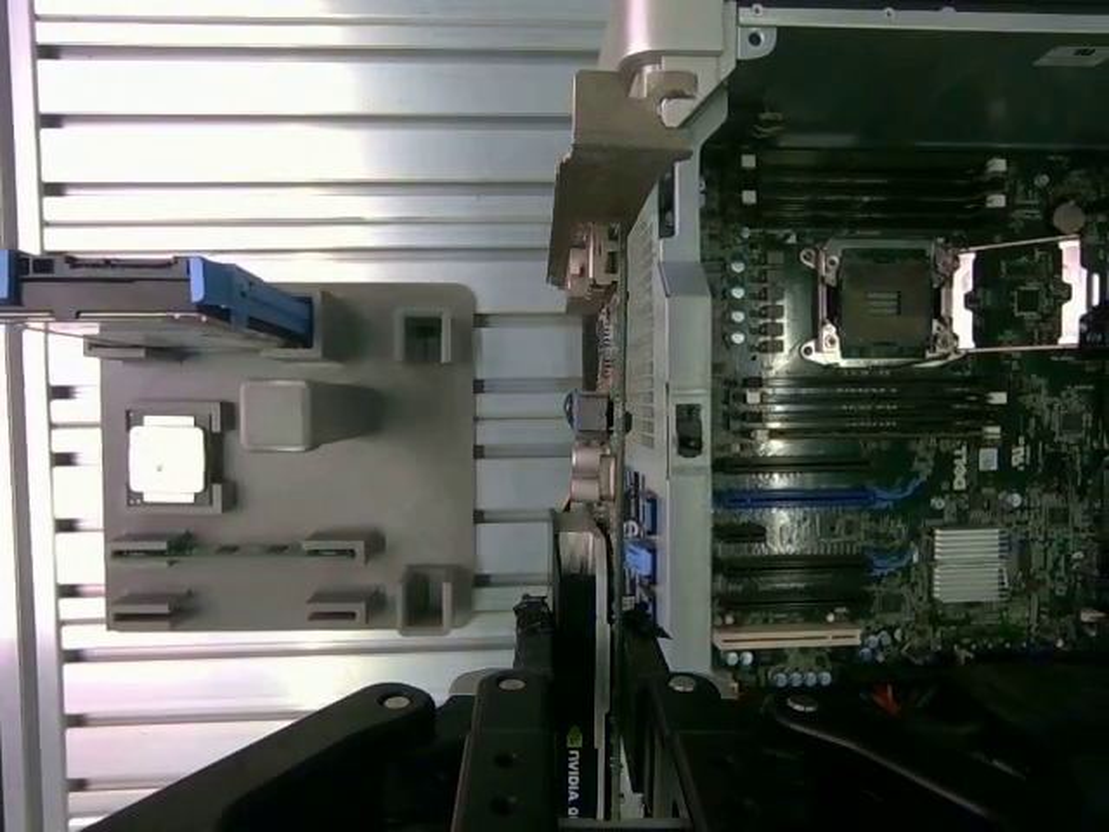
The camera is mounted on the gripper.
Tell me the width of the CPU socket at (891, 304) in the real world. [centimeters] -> around 8.8cm
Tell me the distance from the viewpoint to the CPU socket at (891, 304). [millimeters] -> around 404mm
